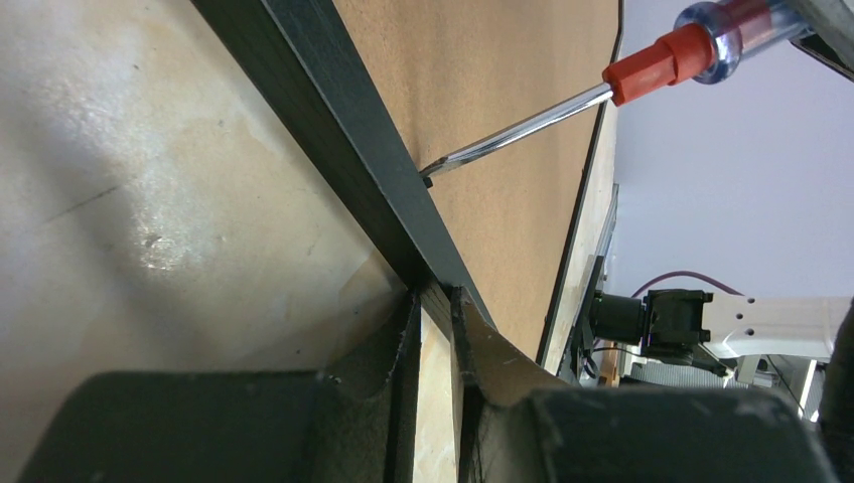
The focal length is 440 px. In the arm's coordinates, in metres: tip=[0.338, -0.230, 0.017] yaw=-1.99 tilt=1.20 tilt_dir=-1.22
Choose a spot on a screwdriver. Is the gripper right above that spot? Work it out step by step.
Screwdriver: pixel (727, 29)
Where the gripper would land: (411, 294)
Offset right in the picture ≈ 0.005 m
Offset up in the picture ≈ 0.077 m
Picture right, in the arm's axes = (cos(yaw), sin(yaw)) = (cos(-1.99), sin(-1.99)) = (-0.407, -0.913)
Picture up, in the arm's axes = (-sin(yaw), cos(yaw)) = (0.913, -0.407)
Move = offset right * picture right + offset up * picture up = 0.005 * (-0.407, -0.913) + 0.077 * (0.913, -0.407) = (0.068, -0.036) m
Target = tip + move = (0.338, -0.230) + (0.068, -0.036) = (0.406, -0.266) m
Length of the move = sqrt(0.068^2 + (-0.036)^2) = 0.077 m
Lined up (within 0.02 m)? 0.077 >= 0.02, so no
